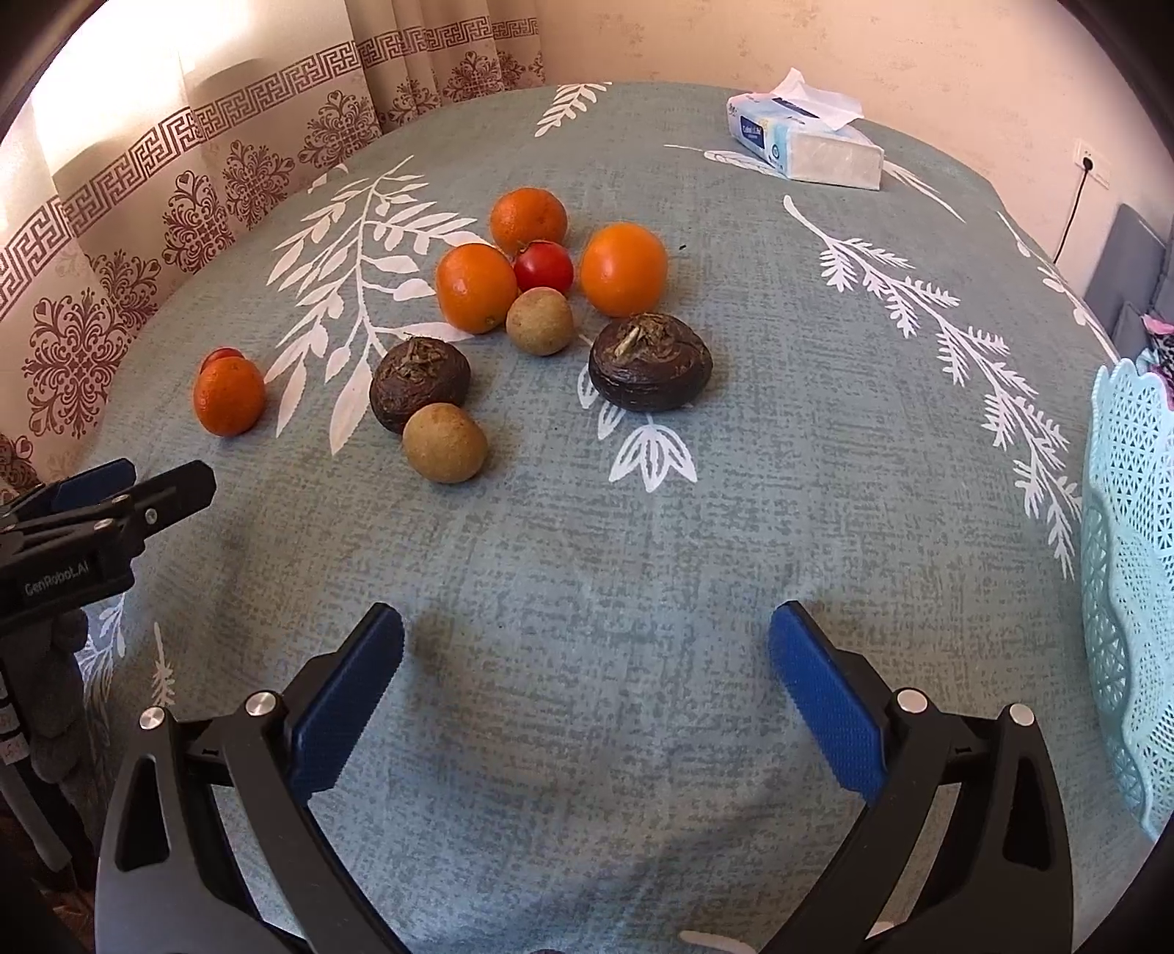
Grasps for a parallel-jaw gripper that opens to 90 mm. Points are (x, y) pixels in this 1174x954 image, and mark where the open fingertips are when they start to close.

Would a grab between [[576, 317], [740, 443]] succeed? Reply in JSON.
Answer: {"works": false, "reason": "blocked"}

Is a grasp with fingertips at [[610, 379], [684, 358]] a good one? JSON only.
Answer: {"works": false, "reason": "too_narrow"}

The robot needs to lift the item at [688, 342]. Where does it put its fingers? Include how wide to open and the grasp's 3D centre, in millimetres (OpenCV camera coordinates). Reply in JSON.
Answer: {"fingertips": [[566, 394], [720, 346]], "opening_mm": 60, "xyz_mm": [23, -39, 152]}

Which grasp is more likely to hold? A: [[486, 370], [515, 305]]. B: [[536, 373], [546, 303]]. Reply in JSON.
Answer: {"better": "B", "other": "slips"}

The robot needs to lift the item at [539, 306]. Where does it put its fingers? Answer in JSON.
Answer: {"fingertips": [[489, 337], [599, 333]]}

